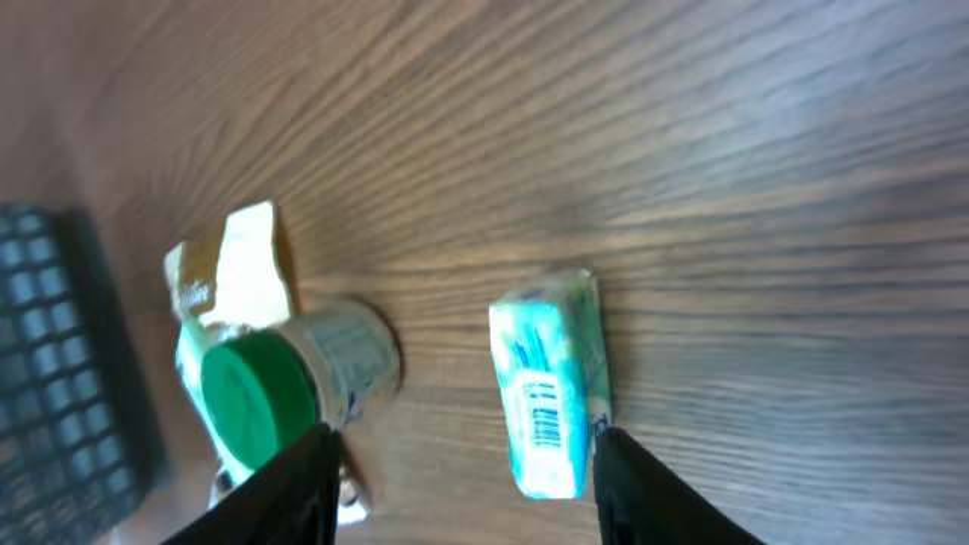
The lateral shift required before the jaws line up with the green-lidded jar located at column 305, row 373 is 8.5 centimeters left.
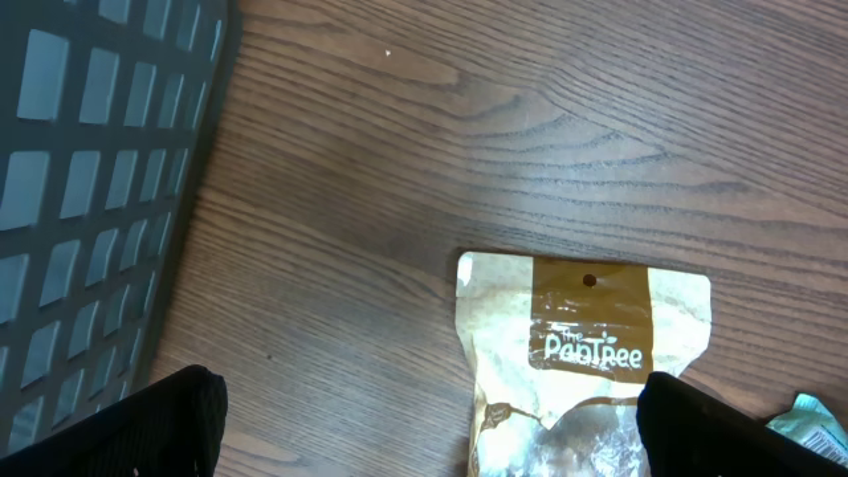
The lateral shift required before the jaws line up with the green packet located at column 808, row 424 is 24.8 centimeters right.
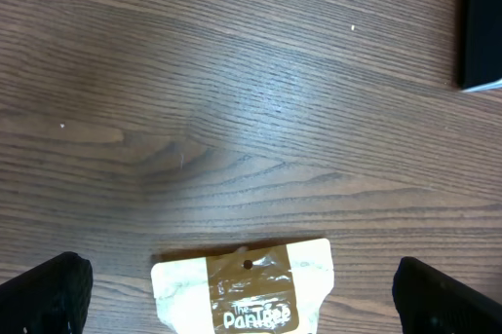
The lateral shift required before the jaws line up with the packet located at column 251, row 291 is 1.1 centimeters right.
